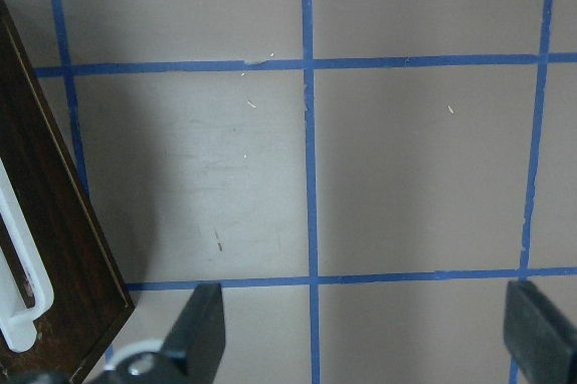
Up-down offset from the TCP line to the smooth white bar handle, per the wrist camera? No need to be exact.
down 94 mm
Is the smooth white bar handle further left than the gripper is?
yes
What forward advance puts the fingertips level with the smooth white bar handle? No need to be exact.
154 mm
